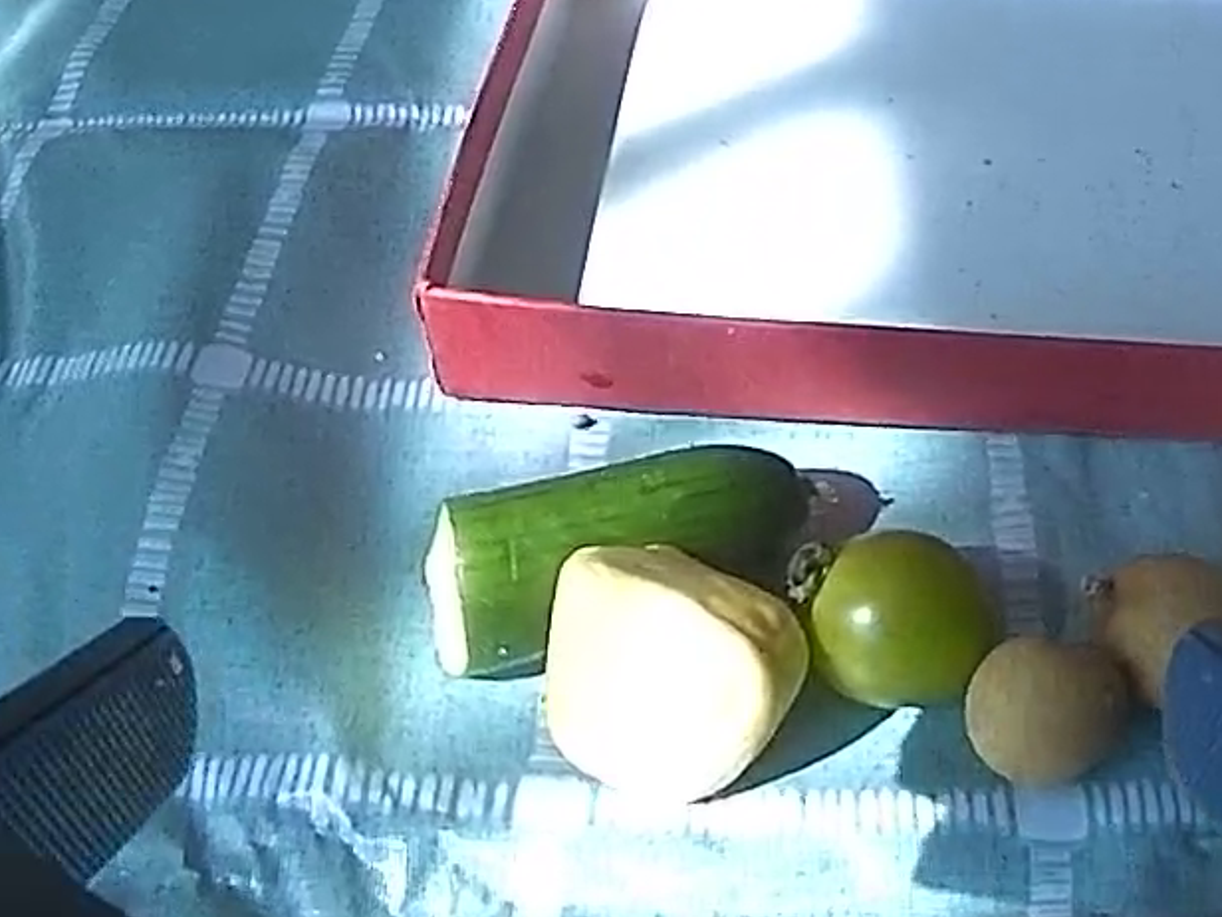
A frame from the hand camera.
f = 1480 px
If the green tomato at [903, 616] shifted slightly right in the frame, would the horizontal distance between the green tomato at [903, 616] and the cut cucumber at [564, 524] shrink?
no
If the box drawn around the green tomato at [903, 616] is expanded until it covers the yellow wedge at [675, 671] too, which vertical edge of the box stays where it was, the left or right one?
right
